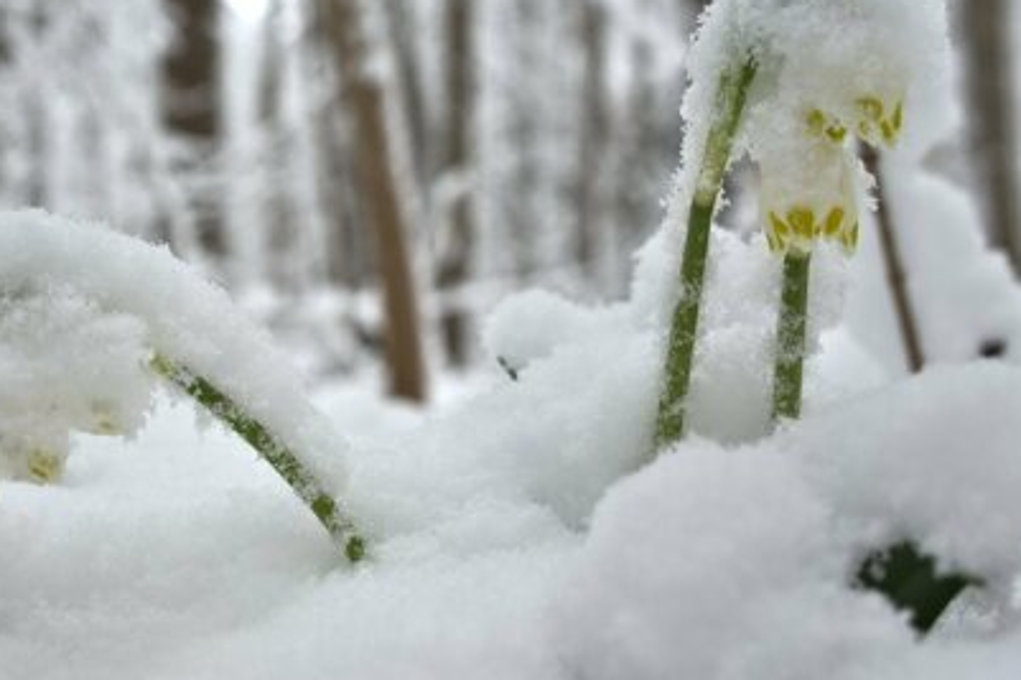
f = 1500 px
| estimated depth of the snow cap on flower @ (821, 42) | 15 cm. |
